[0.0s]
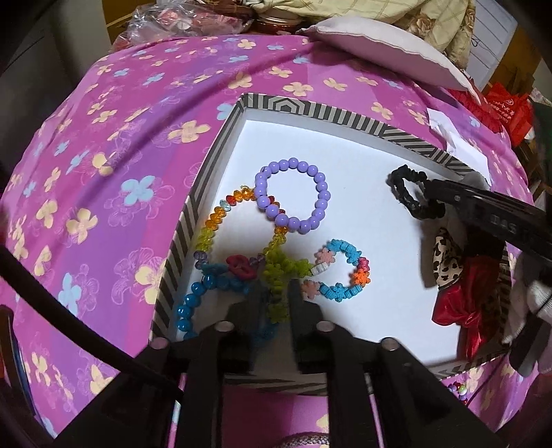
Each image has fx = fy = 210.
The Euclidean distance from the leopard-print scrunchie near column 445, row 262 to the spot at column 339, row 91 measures 27 centimeters.
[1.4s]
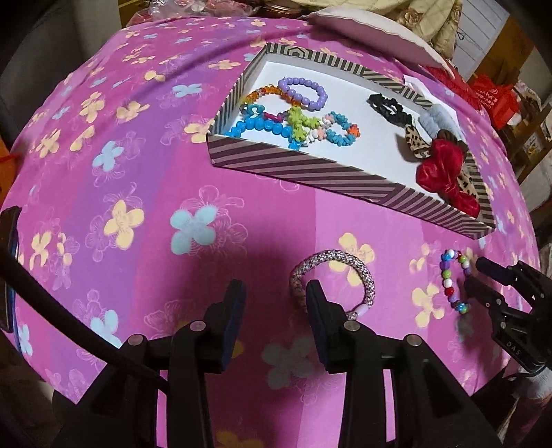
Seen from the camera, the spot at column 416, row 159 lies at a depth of 21 centimeters.
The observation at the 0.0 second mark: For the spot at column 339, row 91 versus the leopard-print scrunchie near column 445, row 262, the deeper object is the spot at column 339, row 91.
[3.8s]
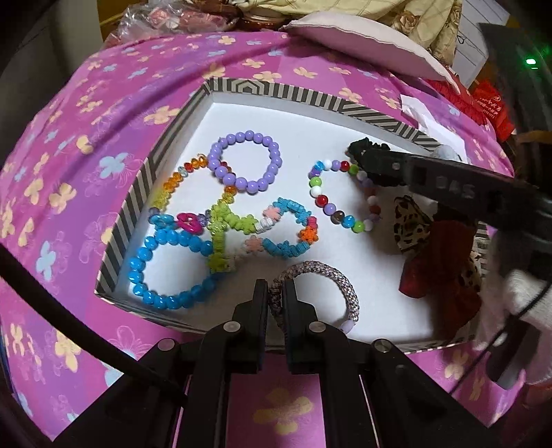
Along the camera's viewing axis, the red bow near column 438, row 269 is 13 centimeters out.
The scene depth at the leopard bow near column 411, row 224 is 15 centimeters.
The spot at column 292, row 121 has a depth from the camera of 21 centimeters.
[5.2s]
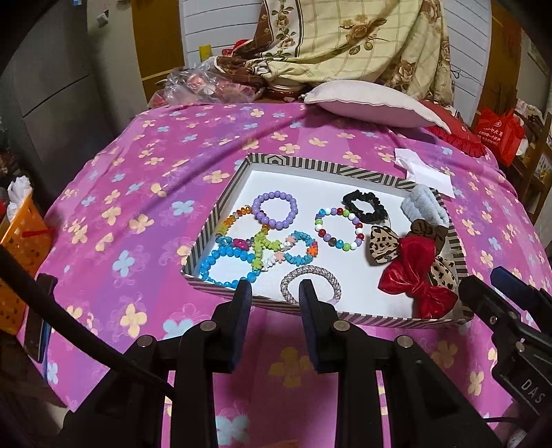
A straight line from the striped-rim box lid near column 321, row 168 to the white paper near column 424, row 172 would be 23 centimeters long.
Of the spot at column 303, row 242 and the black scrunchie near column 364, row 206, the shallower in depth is the spot at column 303, row 242.
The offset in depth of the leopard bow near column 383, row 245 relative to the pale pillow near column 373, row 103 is -17 centimeters.
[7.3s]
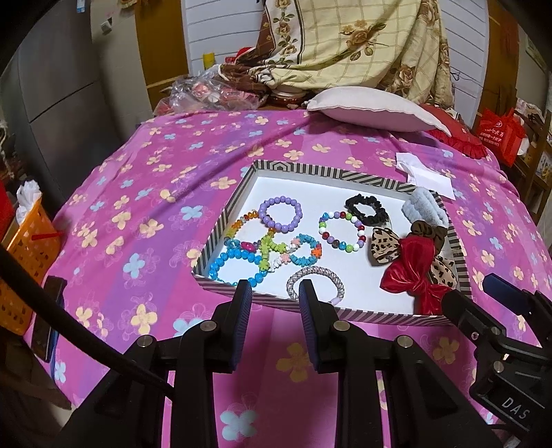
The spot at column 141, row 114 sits 113 centimeters from the camera.
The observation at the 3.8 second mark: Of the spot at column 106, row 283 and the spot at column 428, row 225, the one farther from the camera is the spot at column 428, row 225.
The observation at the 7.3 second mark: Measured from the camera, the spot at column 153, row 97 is 100 centimeters away.
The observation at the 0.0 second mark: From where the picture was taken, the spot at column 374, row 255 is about 16 centimeters away.
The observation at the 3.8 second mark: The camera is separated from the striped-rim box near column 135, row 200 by 12 centimeters.
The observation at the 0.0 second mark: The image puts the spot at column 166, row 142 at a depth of 19 centimeters.
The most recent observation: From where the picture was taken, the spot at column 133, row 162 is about 47 centimeters away.
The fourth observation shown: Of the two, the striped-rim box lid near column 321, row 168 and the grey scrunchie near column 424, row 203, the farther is the striped-rim box lid.
